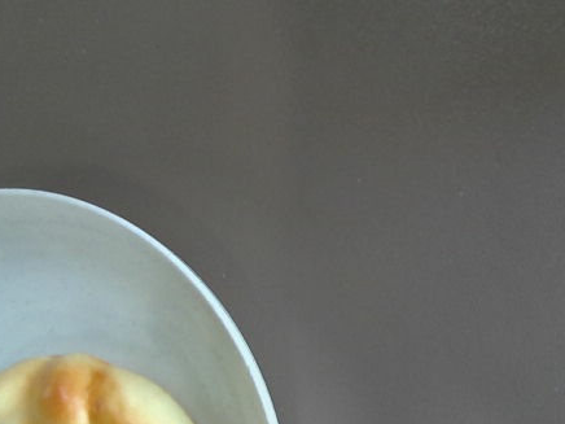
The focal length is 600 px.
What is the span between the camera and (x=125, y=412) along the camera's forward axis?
0.603ft

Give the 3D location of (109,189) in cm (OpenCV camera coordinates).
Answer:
(-6.3, -0.8, 22.4)

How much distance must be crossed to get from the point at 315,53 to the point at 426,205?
0.064m

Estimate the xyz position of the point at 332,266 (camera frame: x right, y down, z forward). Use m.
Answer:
(0.016, 0.018, 0.196)

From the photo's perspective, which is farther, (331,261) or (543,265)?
(331,261)

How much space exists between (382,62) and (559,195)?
0.229ft

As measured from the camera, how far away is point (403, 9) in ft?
0.642

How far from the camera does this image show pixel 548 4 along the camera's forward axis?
18.2 cm

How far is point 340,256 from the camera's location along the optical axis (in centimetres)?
19.5

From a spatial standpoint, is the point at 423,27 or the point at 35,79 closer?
the point at 423,27

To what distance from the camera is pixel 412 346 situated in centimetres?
18.5

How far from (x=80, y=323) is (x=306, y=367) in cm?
8.4

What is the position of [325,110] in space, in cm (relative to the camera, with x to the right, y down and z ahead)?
(1.5, -3.4, 20.1)

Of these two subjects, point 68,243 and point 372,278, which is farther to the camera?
point 68,243

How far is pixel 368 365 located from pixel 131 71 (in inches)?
5.32

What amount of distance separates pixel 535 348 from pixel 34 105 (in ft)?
0.656

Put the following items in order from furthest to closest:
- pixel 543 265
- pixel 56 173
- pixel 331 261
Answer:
pixel 56 173, pixel 331 261, pixel 543 265

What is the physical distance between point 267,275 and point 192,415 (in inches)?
2.09

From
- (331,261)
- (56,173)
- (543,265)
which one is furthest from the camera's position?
(56,173)

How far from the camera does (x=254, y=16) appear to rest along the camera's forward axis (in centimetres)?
21.2

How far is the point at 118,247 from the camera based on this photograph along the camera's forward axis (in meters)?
0.200

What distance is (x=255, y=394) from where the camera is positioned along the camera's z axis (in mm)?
176

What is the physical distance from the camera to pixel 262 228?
0.205 m
